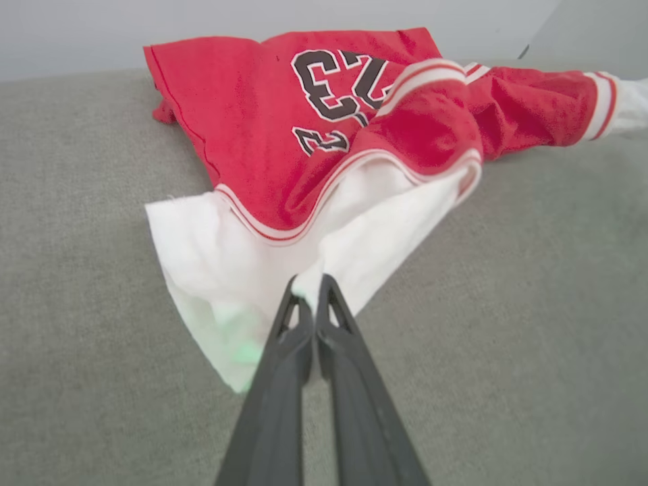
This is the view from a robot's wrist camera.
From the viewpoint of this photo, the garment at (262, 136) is 25.6 centimeters away.
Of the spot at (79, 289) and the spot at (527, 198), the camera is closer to the spot at (79, 289).
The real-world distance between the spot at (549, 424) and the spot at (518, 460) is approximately 3.6 centimeters.
